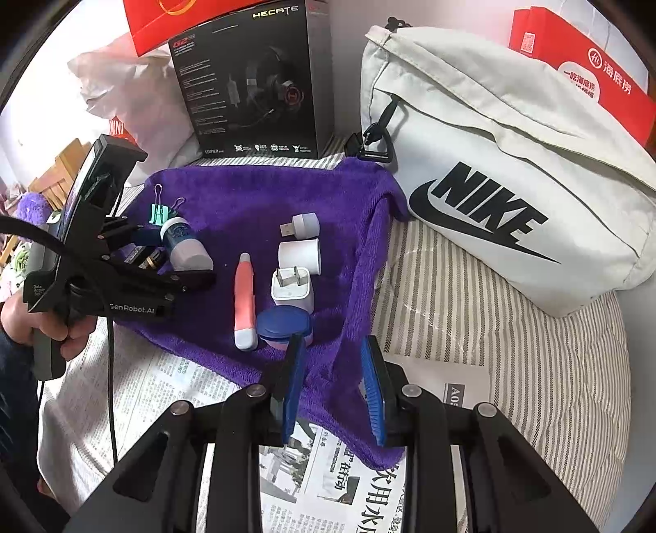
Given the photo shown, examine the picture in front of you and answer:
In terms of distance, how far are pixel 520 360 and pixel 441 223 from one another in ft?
0.47

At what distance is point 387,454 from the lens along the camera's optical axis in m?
0.12

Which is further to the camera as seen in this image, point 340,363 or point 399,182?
point 399,182

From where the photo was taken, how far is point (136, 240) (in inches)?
7.71

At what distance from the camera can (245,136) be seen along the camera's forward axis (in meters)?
0.31

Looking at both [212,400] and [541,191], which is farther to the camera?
[212,400]

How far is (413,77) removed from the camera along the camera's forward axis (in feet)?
0.51

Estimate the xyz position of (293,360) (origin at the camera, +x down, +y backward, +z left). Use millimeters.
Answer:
(33, -97, 16)

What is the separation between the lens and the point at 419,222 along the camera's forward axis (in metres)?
0.25

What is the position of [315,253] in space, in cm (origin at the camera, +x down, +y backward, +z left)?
(-1.9, -19.0, 1.4)

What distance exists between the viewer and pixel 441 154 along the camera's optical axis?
0.17 m

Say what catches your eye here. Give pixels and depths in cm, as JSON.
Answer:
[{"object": "jar", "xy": [283, 324], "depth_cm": 15.2}, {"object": "white Nike bag", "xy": [504, 176], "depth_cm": 14.2}]

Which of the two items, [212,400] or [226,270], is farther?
[226,270]

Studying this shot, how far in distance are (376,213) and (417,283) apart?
7.0 cm

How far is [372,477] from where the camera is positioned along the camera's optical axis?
12.6 centimetres

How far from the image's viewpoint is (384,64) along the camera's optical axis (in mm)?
158

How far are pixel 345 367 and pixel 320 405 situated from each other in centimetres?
2.7

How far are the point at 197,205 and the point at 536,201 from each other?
356 mm
